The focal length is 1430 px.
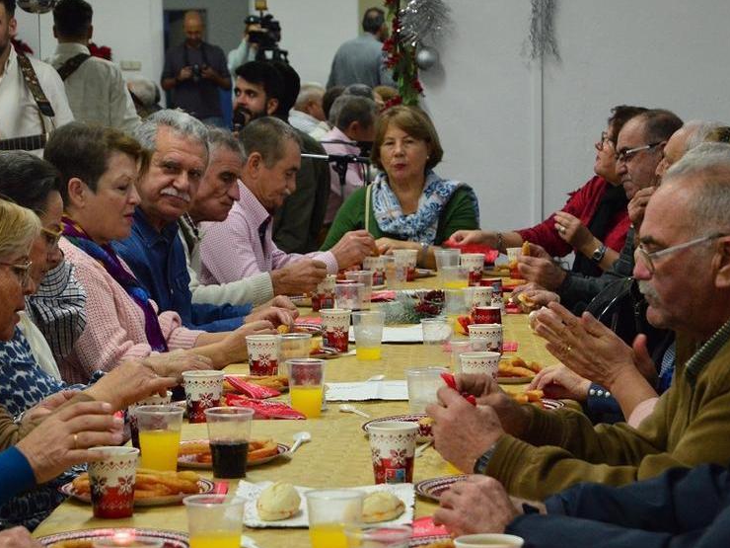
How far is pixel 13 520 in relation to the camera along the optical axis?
9.57 ft

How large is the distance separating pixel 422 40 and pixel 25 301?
5.34 m

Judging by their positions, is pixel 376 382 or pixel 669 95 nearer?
pixel 376 382

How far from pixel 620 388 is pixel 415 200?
11.9ft

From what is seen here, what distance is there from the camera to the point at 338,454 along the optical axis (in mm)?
2794

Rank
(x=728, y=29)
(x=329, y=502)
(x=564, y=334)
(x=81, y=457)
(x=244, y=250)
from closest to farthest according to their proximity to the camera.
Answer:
(x=329, y=502), (x=81, y=457), (x=564, y=334), (x=244, y=250), (x=728, y=29)

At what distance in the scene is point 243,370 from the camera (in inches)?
154

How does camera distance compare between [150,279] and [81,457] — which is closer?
[81,457]

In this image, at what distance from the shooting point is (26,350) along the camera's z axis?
10.8 feet

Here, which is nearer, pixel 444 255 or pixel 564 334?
pixel 564 334

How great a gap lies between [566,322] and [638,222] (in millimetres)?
1323

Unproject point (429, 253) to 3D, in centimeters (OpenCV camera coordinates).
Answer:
(29, -9, 650)

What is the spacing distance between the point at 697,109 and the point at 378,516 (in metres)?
6.56

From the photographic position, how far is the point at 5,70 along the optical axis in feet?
22.2

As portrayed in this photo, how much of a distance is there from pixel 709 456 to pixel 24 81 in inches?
196

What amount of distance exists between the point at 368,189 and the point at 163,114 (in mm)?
2074

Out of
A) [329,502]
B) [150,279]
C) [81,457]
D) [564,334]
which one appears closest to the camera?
[329,502]

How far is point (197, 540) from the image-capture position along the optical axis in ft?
6.43

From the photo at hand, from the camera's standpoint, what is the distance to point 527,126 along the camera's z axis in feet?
27.6

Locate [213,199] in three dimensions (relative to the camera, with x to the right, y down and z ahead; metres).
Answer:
(-0.58, -0.29, 5.51)

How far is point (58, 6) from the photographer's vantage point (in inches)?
304

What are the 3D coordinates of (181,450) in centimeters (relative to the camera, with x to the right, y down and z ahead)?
(-36, 34, 277)

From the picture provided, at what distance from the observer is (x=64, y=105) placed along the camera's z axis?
22.6ft
